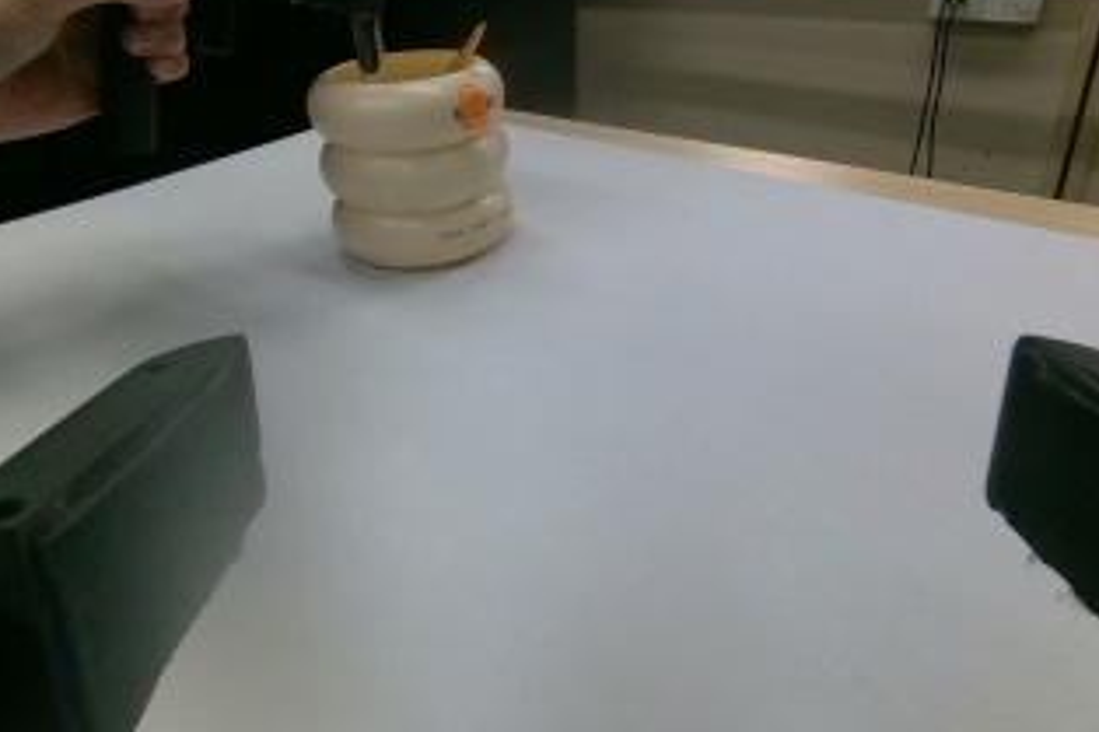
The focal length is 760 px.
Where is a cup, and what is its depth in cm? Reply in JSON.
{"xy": [414, 152], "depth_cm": 37.7}
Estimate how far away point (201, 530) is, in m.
0.073
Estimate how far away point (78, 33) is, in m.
0.342
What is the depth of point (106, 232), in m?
0.491
